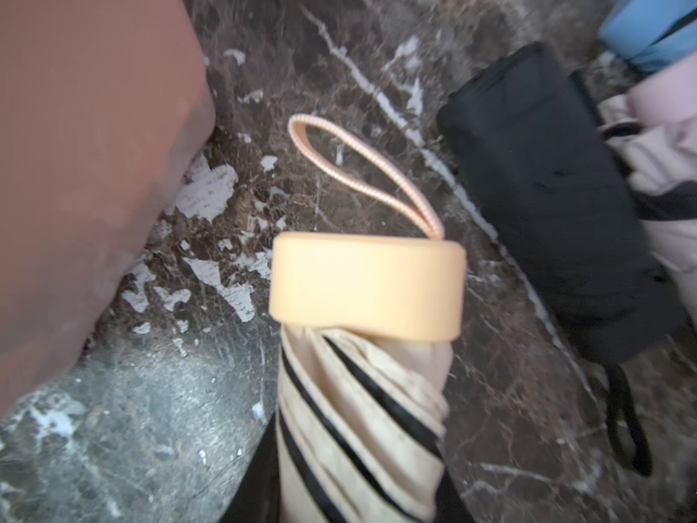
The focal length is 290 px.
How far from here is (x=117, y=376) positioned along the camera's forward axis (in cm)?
15.5

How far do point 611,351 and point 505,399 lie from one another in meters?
0.06

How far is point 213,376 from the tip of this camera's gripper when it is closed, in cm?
10.0

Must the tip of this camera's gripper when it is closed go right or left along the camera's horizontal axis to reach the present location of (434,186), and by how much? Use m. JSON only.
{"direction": "right", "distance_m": 0.052}

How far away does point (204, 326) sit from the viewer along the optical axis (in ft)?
0.53

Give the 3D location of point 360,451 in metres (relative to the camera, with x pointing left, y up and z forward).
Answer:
(-0.002, -0.035, 0.059)

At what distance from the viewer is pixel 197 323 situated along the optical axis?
6.31 inches

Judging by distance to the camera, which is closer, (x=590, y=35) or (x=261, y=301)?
(x=261, y=301)

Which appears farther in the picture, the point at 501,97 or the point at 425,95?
the point at 425,95

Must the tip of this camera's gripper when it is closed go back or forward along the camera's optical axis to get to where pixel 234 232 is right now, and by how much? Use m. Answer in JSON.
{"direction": "forward", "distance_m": 0.070}

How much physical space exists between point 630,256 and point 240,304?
0.20m

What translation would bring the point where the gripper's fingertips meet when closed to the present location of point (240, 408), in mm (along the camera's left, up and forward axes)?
(59, -26, 67)

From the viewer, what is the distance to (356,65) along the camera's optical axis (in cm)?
17.5

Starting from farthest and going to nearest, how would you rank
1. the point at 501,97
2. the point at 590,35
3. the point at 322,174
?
the point at 590,35, the point at 322,174, the point at 501,97

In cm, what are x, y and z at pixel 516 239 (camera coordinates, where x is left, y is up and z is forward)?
(-9.0, 1.1, 16.5)

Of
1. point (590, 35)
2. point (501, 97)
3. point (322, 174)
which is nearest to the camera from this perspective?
point (501, 97)

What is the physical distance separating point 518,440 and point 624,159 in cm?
15.0

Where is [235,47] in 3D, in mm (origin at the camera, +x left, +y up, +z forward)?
(67, 118, 168)

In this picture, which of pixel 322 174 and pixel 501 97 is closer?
pixel 501 97

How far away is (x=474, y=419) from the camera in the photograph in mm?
176

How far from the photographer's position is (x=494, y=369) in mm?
179

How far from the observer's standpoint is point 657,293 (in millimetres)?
159

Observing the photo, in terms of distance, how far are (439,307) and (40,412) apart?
220 millimetres

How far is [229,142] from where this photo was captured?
165 mm

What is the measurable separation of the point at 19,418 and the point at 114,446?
55 mm

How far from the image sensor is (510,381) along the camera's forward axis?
7.07 inches

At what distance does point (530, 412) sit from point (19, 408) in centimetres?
29.2
